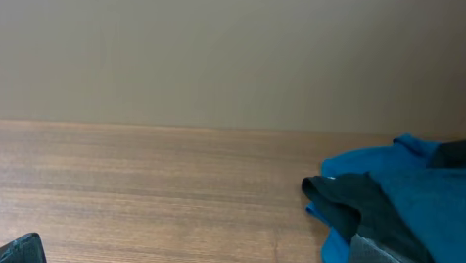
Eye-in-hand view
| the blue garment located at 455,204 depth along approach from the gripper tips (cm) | 23.0 |
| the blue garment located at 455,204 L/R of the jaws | right |
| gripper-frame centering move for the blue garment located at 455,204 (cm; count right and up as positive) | [29.3, -15.7] |
